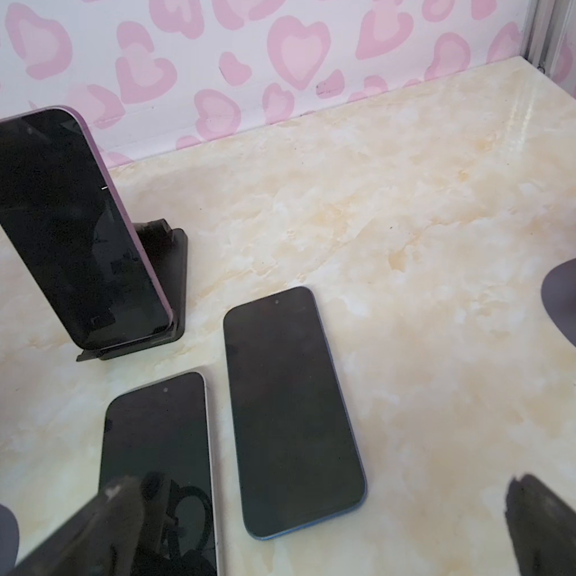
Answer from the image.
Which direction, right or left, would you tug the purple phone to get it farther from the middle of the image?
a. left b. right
a. left
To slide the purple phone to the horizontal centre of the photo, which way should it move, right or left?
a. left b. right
b. right
